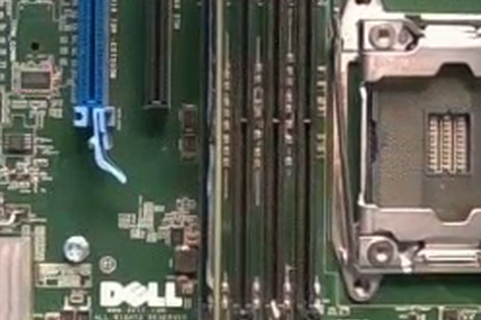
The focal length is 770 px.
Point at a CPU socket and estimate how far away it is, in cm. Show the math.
Location: (448, 109)
Opposite edges: (448, 14), (448, 272)
Apparent size = 272 - 14 = 258 px
Actual size ≈ 8.4 cm
Distance from the camera = focal length · actual size / apparent size = 770 · 8.4 / 258 = 25.1 cm
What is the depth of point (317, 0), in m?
0.251
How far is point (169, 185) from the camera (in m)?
0.251
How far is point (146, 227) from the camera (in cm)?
25.0
